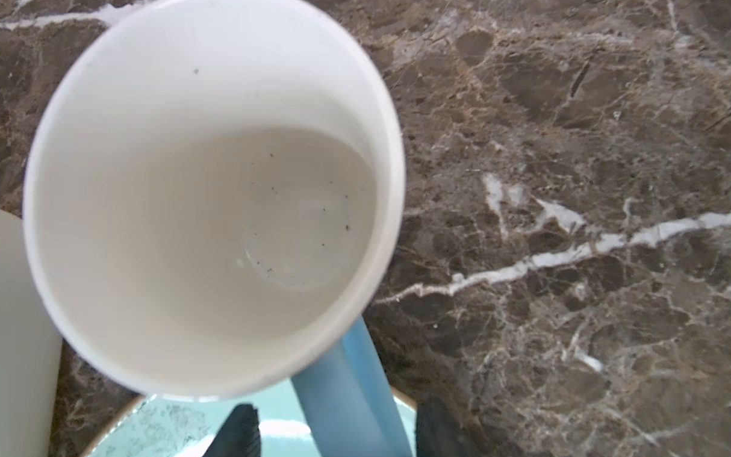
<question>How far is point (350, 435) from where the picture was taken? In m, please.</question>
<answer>Estimated at 0.089 m.</answer>
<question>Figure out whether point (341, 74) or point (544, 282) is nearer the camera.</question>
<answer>Looks like point (341, 74).</answer>
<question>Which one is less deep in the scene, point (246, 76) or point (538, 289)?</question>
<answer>Closer: point (246, 76)</answer>
